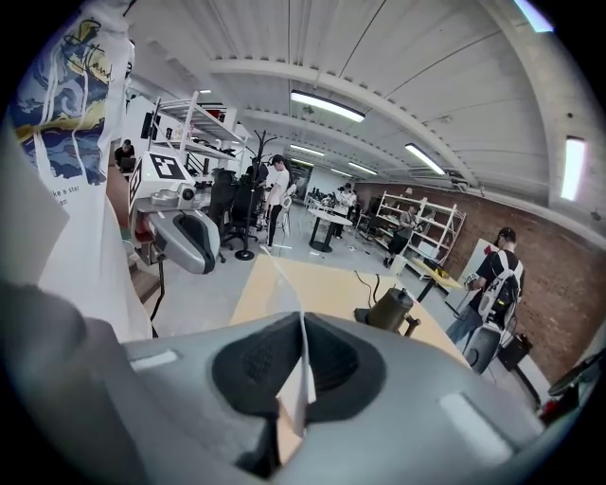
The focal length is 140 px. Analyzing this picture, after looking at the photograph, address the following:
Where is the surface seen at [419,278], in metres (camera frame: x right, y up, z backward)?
(2.901, -0.942, -2.968)

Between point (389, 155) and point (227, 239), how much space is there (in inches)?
184.91

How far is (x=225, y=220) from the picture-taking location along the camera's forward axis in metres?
1.667

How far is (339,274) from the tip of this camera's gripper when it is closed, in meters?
0.770

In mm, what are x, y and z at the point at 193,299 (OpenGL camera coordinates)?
(-1077, -574, -1121)

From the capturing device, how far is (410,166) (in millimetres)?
3521

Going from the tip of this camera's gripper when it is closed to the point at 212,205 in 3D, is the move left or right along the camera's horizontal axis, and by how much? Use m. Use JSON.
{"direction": "left", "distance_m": 1.010}

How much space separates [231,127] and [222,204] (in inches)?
94.31

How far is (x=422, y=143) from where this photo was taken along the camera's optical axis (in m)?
2.030

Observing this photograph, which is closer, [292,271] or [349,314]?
[349,314]

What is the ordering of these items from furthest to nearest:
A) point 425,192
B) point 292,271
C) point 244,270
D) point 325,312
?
1. point 425,192
2. point 244,270
3. point 292,271
4. point 325,312

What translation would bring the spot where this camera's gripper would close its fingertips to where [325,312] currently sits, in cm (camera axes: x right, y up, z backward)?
(8.8, -23.0, -42.2)

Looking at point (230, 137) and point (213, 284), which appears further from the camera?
point (230, 137)

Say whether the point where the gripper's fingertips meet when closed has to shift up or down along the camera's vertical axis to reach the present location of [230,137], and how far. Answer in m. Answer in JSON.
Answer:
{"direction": "up", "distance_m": 2.030}

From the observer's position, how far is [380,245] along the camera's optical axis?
4996 millimetres

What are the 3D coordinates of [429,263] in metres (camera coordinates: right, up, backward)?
(1.730, -0.321, -1.601)

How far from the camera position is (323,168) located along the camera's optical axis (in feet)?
16.915

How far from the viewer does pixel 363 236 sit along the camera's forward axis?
5.406 m

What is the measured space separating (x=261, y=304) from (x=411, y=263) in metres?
4.246

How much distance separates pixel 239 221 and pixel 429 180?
513.7 centimetres

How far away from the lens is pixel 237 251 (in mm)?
2081

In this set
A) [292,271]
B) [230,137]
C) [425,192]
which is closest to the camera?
[292,271]

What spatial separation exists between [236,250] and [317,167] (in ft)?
14.850

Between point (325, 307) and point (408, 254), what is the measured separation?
4376 millimetres

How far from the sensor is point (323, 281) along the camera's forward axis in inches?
28.35

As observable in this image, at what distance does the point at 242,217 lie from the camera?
2.285m
